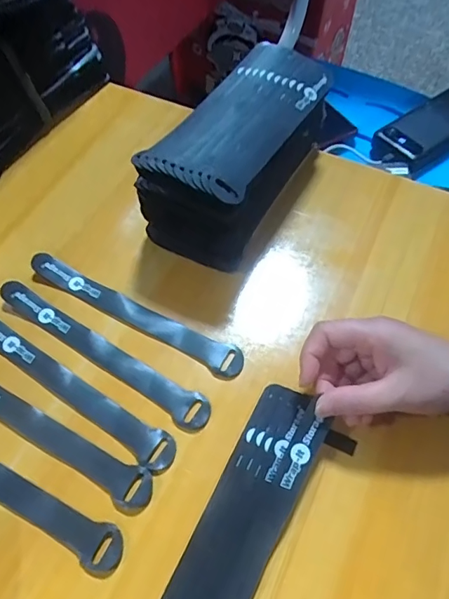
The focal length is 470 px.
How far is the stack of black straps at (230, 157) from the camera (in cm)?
41.5
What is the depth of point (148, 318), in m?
0.387
